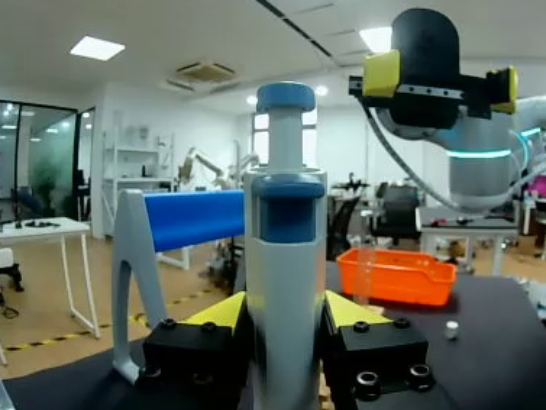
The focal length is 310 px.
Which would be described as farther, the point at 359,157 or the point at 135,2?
the point at 359,157

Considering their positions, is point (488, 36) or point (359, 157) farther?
point (359, 157)

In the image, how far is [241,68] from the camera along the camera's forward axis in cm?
415.2

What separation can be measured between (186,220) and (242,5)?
108.09 inches

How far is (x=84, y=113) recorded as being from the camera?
480.4cm

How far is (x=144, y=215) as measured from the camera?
312 millimetres

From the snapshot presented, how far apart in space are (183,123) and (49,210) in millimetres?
3105

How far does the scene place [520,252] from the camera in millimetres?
3414

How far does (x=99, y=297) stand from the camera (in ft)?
7.423

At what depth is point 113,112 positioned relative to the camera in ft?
14.150

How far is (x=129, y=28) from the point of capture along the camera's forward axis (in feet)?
8.710

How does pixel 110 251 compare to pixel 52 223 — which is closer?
pixel 52 223

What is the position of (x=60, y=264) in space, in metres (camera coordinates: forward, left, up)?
(2.928, 2.480, -0.742)

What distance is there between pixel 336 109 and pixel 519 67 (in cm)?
353.0

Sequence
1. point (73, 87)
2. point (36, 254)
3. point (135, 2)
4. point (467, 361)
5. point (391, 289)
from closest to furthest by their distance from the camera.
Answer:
point (467, 361) < point (391, 289) < point (135, 2) < point (36, 254) < point (73, 87)

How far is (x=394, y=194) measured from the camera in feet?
11.291

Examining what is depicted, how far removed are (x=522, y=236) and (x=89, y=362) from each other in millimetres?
5047

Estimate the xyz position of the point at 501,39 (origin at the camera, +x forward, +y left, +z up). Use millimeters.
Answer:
(2378, -2585, 1811)

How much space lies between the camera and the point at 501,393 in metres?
0.277

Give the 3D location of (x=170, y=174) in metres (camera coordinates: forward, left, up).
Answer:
(5.178, 1.804, 0.512)

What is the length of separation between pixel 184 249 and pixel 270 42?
8.414ft

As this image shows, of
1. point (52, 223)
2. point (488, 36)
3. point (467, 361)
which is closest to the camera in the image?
point (467, 361)

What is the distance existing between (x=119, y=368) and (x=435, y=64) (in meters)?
0.529
